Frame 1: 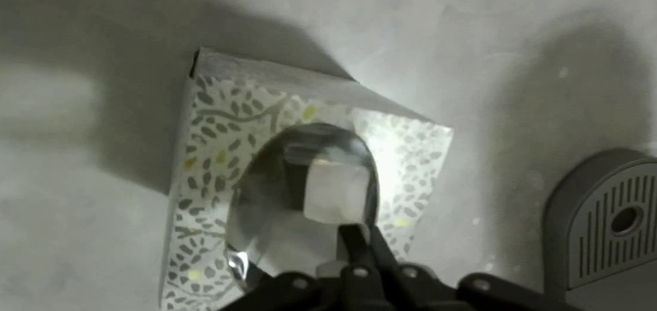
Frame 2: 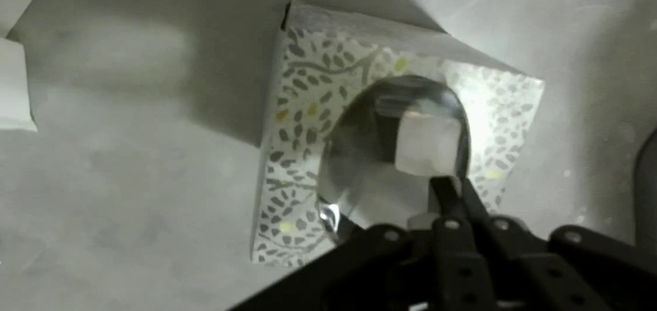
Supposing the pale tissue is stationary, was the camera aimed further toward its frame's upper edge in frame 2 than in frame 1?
No
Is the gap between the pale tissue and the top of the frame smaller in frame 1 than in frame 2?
No
